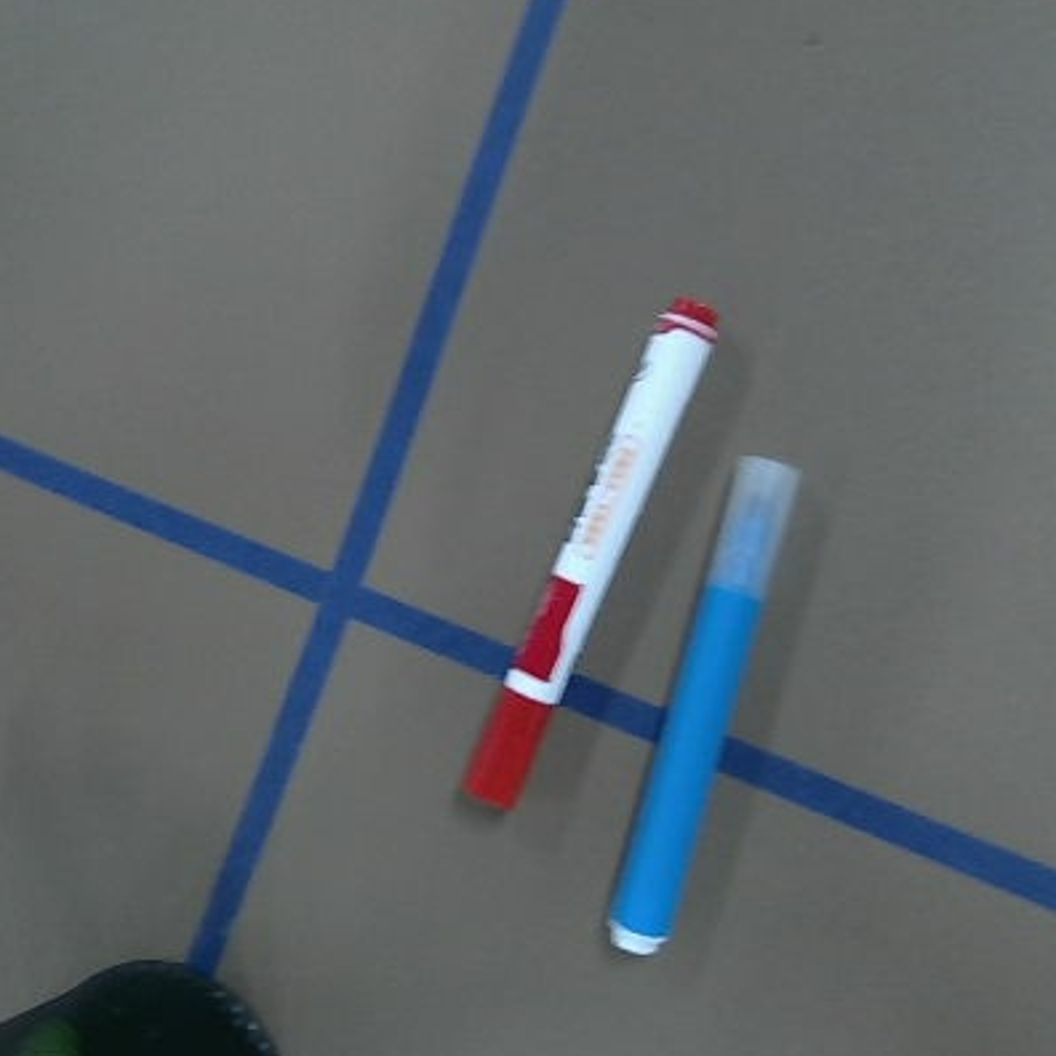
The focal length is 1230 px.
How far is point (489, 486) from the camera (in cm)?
34.5
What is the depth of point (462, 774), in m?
0.343
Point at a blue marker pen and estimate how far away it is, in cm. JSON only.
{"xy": [766, 484], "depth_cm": 32.0}
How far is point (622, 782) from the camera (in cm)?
33.3
